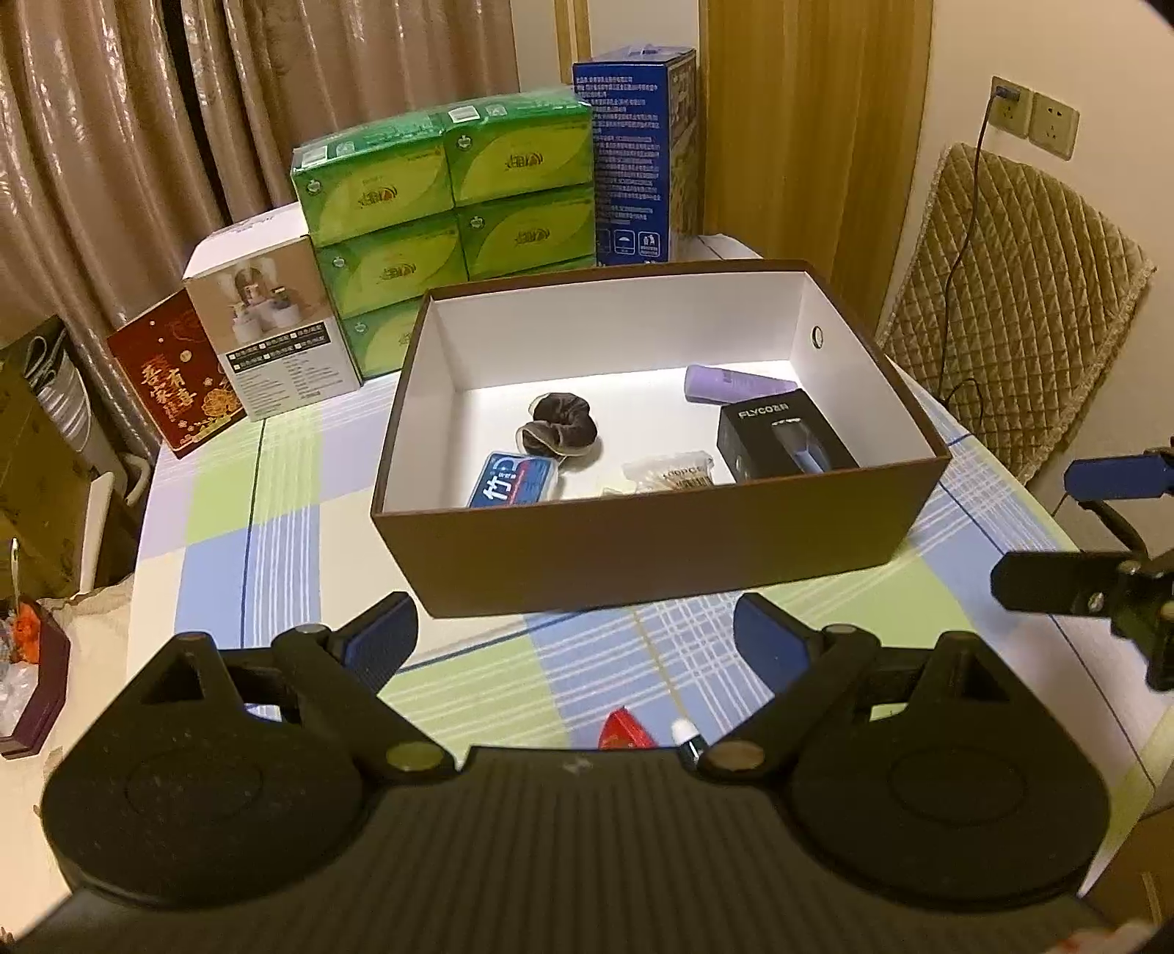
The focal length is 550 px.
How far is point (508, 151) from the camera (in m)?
0.413
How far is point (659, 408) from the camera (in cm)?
48.0
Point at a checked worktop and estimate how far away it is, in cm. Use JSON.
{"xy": [221, 529], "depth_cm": 41.4}
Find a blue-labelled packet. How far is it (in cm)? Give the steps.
Pixel: (514, 481)
Edge pixels: (478, 480), (551, 480)
Span in pixels = 551 - 478 = 73 px
Physical span ≈ 5.4 cm
Depth = focal length × physical span / span in pixels = 550 × 5.4 / 73 = 40.7 cm
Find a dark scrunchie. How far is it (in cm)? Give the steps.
Pixel: (562, 434)
Edge pixels: (531, 421), (597, 430)
Span in pixels = √((597 - 531)² + (430 - 421)²) = 67 px
Physical span ≈ 5.2 cm
Depth = focal length × physical span / span in pixels = 550 × 5.2 / 67 = 42.7 cm
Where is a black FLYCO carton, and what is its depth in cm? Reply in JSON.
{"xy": [782, 445], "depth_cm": 38.2}
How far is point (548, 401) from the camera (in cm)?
43.5
